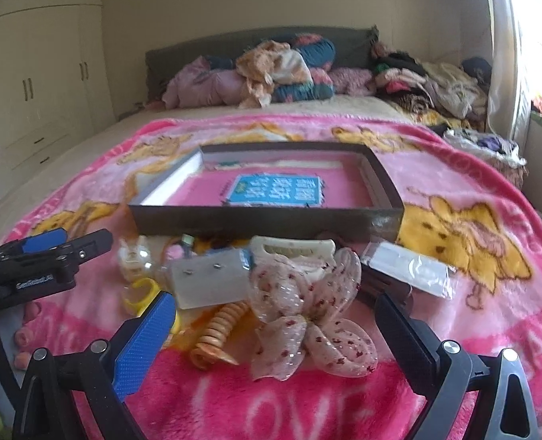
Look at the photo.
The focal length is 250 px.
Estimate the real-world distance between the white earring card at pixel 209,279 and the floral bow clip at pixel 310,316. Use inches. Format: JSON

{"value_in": 3.2}

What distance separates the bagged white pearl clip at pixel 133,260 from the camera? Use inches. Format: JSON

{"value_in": 7.8}

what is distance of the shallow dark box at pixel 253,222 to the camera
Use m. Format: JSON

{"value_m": 0.236}

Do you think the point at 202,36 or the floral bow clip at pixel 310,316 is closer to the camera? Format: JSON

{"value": "floral bow clip at pixel 310,316"}

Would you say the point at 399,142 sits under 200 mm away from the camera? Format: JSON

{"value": false}

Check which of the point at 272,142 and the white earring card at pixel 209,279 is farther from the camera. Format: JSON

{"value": "point at 272,142"}

